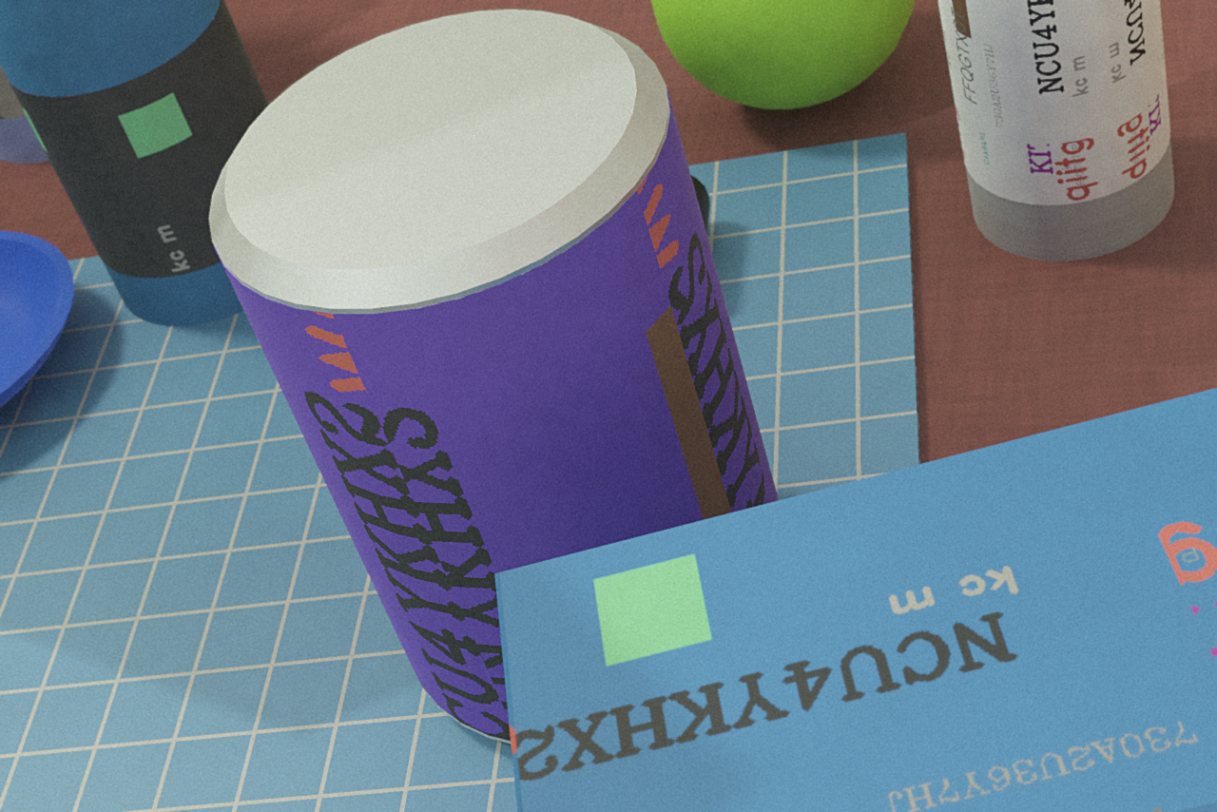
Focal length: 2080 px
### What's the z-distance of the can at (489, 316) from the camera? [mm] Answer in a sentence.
The distance from the camera to the can at (489, 316) is 298 millimeters.

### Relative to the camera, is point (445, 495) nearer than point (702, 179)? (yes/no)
Yes.

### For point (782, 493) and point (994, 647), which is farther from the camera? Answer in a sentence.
Looking at point (782, 493) and point (994, 647), the one further back is point (782, 493).

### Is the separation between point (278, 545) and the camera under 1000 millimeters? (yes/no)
Yes.

